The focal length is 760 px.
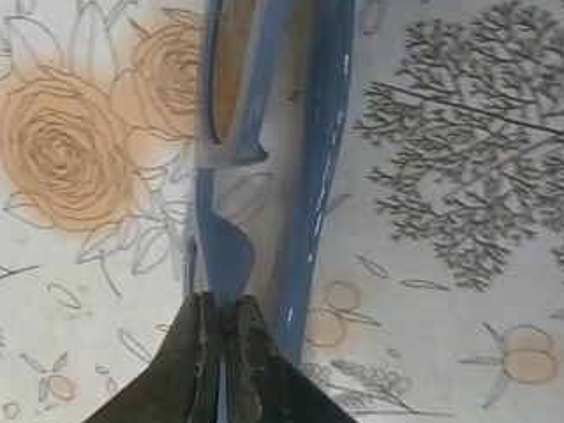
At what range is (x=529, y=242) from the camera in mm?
161

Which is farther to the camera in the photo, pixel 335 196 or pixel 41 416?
pixel 41 416

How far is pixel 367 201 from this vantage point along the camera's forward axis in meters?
0.169

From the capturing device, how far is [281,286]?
174 millimetres

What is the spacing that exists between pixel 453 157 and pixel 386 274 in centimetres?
3.2

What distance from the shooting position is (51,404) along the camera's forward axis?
0.756ft

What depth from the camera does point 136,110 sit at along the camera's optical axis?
0.585 feet

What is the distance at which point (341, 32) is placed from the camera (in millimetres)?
148

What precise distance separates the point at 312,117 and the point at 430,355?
0.207 feet

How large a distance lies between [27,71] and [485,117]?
0.108 meters

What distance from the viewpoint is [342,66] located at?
15.1 centimetres

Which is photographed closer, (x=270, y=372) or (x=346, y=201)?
(x=270, y=372)

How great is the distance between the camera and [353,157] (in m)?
0.166

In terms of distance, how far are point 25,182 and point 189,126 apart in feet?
0.175

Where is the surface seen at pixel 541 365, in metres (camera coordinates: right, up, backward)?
(0.057, -0.034, -0.171)

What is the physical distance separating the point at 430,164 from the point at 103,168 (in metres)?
0.080

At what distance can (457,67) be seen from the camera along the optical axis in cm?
15.1

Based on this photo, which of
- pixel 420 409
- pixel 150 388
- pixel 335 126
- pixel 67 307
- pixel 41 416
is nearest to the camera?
pixel 150 388

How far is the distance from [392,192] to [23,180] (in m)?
0.098

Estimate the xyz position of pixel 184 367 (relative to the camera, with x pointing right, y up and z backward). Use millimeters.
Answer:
(-13, -21, -101)

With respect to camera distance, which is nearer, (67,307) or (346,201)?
(346,201)

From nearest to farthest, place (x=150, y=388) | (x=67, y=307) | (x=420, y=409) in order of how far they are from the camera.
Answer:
(x=150, y=388) < (x=420, y=409) < (x=67, y=307)

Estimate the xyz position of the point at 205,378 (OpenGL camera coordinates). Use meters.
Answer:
(-0.010, -0.021, -0.098)
